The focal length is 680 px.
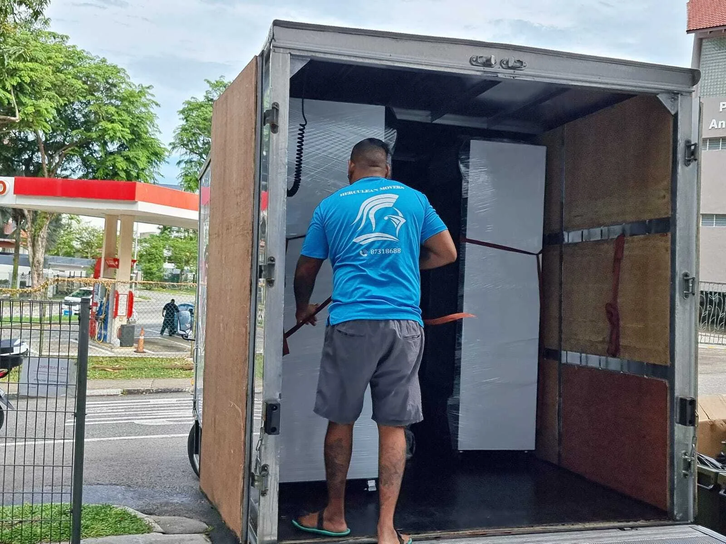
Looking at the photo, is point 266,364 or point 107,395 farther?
point 107,395

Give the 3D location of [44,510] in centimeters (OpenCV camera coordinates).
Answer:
(-201, 151, 432)

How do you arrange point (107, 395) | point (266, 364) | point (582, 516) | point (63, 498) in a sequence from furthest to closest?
point (107, 395)
point (63, 498)
point (582, 516)
point (266, 364)

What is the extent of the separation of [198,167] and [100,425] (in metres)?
27.6

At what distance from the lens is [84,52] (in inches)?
1214

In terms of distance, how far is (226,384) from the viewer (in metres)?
3.64

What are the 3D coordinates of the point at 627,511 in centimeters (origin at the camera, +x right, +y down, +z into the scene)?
(146, 132, 377)

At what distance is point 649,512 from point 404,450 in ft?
5.04

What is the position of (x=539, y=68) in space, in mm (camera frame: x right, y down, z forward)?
(862, -995, 3340)

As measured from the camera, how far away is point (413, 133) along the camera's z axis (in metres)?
5.42

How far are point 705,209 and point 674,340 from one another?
2698cm

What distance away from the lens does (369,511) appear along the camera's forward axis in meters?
3.82

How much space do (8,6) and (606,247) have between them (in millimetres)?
20380

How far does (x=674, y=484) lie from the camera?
141 inches

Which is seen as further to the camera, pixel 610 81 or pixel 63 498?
pixel 63 498

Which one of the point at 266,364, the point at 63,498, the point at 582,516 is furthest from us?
the point at 63,498

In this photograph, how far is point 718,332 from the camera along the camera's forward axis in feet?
73.0

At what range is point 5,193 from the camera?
16.9 metres

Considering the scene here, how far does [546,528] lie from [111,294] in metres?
13.8

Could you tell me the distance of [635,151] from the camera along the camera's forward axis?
408 centimetres

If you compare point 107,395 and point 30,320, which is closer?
point 30,320

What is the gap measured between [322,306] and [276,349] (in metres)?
0.75

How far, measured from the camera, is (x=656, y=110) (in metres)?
3.90
